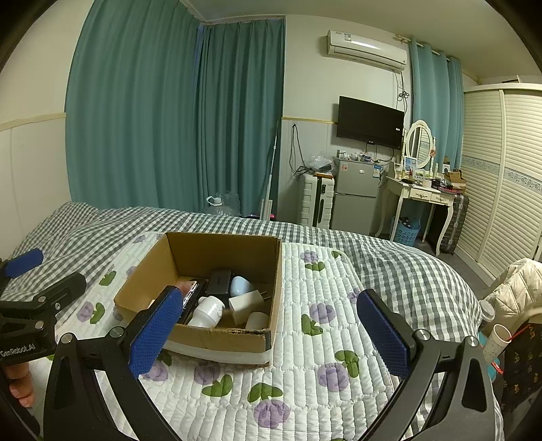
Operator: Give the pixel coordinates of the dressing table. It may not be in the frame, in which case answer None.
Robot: column 423, row 196
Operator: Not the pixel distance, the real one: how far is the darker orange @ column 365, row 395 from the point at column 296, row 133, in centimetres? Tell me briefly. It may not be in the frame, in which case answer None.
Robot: None
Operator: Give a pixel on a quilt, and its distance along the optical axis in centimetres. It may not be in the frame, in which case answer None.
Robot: column 325, row 342, 27.4 centimetres
